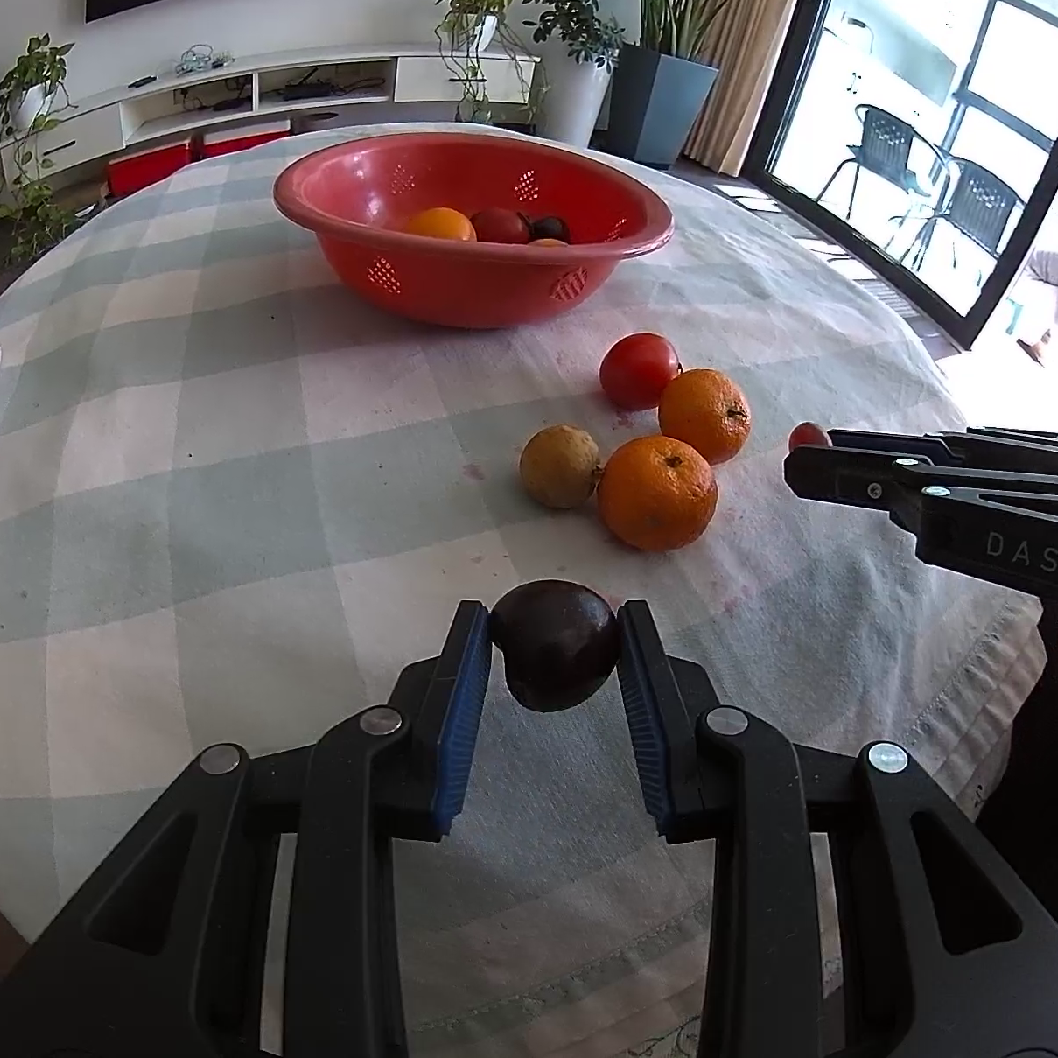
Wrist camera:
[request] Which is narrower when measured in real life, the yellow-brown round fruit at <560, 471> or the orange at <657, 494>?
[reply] The yellow-brown round fruit
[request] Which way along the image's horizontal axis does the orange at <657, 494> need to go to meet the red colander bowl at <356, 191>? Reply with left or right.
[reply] Left
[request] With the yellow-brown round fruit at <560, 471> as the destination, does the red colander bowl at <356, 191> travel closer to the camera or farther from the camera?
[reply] Closer
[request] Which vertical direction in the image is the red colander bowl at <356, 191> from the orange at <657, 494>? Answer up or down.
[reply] Up
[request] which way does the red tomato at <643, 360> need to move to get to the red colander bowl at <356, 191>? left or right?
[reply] Left
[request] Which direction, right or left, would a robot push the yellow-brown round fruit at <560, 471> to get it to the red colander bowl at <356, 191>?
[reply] Left
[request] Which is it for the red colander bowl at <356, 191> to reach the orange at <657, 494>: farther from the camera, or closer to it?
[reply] Closer
